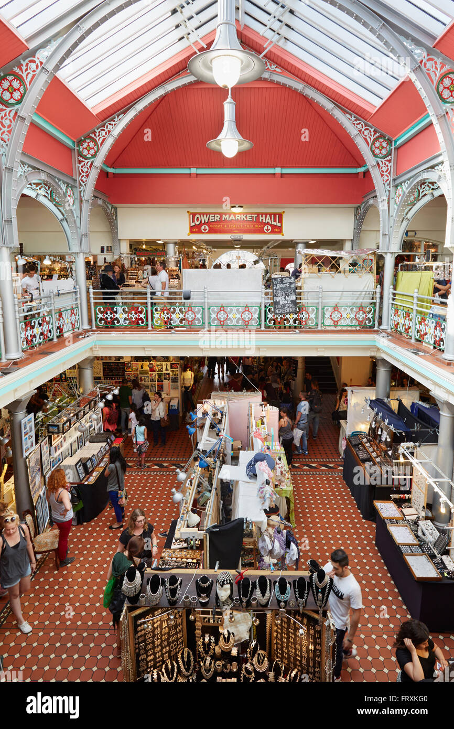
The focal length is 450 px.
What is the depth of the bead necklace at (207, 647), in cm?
452.7
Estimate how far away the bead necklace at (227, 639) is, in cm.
445.3
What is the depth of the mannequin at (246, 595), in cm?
451.6
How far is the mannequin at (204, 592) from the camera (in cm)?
455.9
